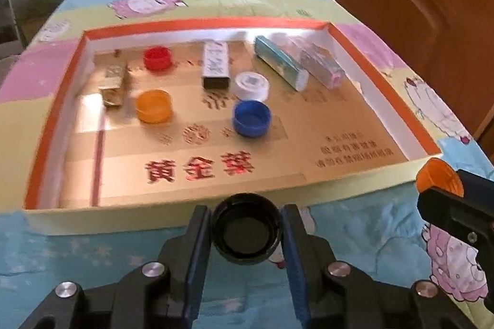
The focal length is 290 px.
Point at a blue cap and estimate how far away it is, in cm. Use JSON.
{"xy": [251, 119], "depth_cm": 23.6}
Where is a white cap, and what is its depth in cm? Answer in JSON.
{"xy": [248, 85], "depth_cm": 25.4}
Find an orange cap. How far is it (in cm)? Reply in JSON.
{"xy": [436, 173], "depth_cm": 13.6}
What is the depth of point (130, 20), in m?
0.37
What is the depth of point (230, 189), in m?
0.20
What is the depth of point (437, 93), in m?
0.58
